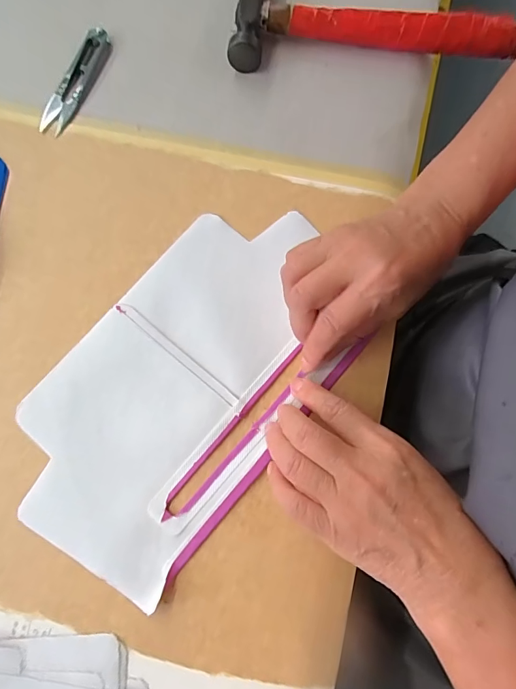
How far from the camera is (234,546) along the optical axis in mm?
280

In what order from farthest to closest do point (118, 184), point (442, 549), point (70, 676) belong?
point (118, 184)
point (70, 676)
point (442, 549)

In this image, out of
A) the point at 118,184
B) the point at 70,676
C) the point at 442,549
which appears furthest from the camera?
the point at 118,184

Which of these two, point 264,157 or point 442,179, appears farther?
point 264,157

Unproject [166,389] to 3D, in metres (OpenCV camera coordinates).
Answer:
(-0.068, 0.033, 0.300)

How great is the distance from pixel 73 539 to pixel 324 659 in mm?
185

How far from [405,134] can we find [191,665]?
16.93 inches

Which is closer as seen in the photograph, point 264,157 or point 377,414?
point 377,414

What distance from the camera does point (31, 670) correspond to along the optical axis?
26.3cm

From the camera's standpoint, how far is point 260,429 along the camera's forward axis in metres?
0.294

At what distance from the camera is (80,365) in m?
0.303

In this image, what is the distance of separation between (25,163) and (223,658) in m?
0.401

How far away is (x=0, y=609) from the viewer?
0.275 meters

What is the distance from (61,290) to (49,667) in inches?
10.10

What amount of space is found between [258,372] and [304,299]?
0.227 ft

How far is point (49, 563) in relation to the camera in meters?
0.280

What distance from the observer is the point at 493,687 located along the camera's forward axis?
0.197 meters

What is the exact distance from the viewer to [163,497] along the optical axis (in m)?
0.285

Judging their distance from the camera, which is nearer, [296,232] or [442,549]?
[442,549]

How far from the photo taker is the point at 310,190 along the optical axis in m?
0.330

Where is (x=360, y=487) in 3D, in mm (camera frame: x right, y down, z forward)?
(57, 80, 228)

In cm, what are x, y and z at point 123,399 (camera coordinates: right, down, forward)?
(-9.8, 4.0, 29.8)

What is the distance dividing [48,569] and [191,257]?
24.2cm
